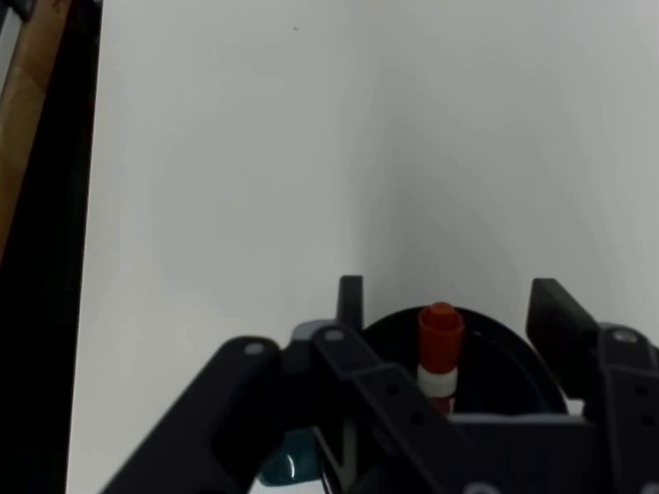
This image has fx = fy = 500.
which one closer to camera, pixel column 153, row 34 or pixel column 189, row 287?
pixel column 189, row 287
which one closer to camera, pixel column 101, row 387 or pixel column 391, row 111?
pixel column 101, row 387
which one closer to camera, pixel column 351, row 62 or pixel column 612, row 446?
pixel column 612, row 446
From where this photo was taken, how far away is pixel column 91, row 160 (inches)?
14.0
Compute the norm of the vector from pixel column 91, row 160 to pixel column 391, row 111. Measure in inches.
8.3
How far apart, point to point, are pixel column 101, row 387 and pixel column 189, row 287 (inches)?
3.0
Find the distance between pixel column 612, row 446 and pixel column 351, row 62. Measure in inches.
13.4
